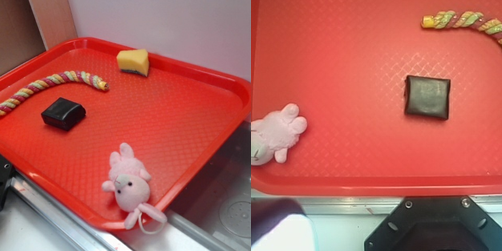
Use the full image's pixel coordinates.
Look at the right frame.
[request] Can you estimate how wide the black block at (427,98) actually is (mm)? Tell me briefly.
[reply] Roughly 43 mm.
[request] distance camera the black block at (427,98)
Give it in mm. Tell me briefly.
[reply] The black block at (427,98) sits about 270 mm away.
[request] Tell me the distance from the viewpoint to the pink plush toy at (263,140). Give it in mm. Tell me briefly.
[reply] That's 258 mm.
